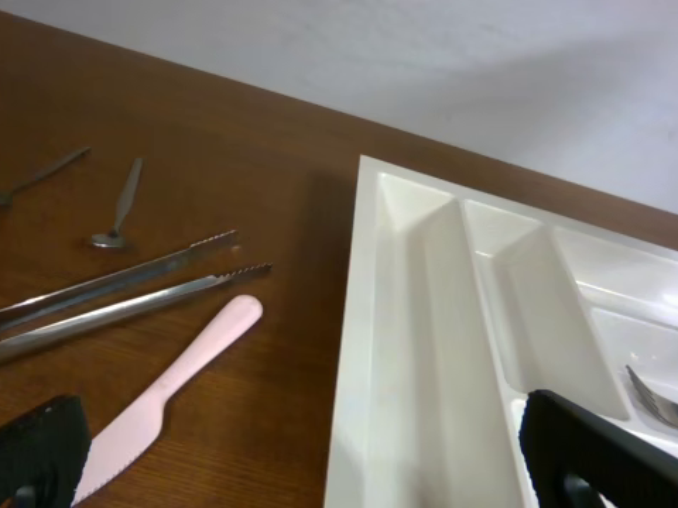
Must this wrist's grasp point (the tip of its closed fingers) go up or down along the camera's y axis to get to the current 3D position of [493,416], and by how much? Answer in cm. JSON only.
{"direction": "down", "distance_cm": 5.1}

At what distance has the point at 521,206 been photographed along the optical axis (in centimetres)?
42.2

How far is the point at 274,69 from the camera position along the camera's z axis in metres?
0.57

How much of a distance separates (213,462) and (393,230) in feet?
0.84

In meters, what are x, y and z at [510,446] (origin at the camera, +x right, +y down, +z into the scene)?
(0.082, 0.093, 0.225)

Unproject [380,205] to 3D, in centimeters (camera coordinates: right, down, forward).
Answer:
(3.5, -4.2, 39.8)

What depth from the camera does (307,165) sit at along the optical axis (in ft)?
1.54

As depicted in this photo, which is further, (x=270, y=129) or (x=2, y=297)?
(x=270, y=129)

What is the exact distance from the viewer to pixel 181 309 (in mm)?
289

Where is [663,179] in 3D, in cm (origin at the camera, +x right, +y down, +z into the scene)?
(42.5, -9.8, 62.9)

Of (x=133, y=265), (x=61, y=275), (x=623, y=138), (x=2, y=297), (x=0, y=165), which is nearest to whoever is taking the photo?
(x=2, y=297)

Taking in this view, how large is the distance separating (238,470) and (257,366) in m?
0.06

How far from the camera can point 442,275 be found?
36.3 centimetres

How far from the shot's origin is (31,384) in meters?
0.23

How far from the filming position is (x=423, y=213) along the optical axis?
0.41 meters

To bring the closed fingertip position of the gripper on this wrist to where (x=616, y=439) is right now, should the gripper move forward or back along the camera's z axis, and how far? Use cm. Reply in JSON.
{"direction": "back", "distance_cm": 2.2}

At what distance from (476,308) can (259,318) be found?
141 millimetres

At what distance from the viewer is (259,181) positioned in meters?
0.42

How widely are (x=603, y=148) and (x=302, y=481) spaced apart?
1.887ft

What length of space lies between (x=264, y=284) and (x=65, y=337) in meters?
0.13

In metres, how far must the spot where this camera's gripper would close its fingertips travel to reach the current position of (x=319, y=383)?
0.19

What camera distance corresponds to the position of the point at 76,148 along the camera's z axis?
1.246 feet

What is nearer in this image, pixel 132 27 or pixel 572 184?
pixel 132 27

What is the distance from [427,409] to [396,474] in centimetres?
5.1

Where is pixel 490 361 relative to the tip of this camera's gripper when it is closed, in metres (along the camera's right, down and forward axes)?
(0.092, 0.027, 0.168)

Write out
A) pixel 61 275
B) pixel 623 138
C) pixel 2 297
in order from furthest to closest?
1. pixel 623 138
2. pixel 61 275
3. pixel 2 297

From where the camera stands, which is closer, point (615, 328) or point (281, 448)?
point (281, 448)
